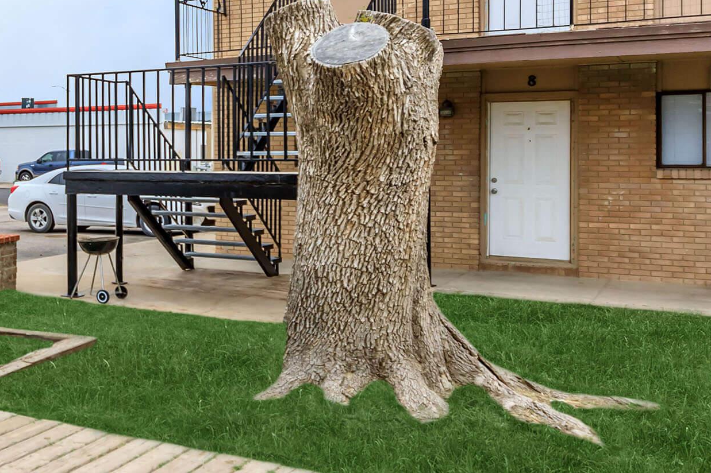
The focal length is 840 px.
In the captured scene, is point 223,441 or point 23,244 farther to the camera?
point 23,244

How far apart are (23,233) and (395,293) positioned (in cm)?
1249

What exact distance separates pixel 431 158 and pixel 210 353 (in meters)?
2.18

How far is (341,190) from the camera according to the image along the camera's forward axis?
16.7ft

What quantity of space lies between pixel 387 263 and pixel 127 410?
174 centimetres

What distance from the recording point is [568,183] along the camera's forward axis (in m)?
11.0

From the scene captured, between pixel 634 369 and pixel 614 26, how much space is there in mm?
4817

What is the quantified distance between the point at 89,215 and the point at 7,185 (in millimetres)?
22895

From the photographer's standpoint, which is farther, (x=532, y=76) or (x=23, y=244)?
(x=23, y=244)

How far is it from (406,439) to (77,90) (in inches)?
239

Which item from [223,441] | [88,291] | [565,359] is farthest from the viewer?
[88,291]

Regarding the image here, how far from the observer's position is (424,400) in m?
4.95

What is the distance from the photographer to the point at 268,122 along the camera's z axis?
28.7 ft

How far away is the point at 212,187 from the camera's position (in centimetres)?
835

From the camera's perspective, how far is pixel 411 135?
501 centimetres

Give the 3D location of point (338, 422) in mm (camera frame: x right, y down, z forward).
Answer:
(-104, 992, 4630)

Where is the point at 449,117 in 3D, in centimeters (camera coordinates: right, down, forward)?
(123, -158, 1132)

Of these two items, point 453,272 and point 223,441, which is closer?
point 223,441

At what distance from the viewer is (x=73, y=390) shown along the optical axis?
5.10 m

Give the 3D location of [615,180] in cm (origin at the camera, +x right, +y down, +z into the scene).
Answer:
(313, -71, 1076)

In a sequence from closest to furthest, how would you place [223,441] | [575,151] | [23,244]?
[223,441] < [575,151] < [23,244]

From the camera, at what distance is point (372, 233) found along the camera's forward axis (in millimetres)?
5061

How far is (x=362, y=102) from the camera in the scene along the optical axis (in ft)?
15.8
